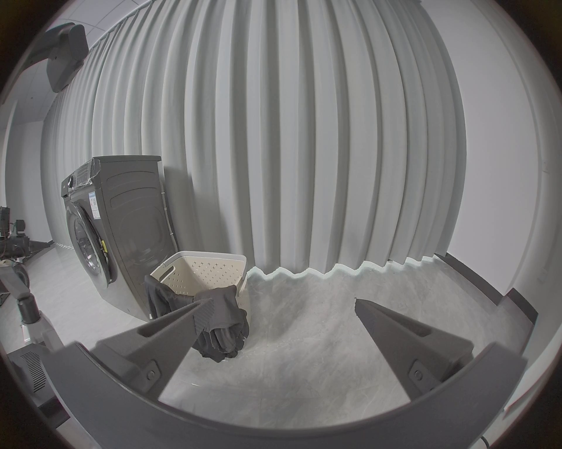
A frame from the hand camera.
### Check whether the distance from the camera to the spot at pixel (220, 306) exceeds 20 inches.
No

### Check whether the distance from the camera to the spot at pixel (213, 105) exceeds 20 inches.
Yes

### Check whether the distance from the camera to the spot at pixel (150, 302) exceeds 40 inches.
No

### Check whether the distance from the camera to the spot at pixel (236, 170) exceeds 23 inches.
Yes

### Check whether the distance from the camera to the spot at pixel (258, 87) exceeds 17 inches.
Yes

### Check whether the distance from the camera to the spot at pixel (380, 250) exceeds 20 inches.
Yes

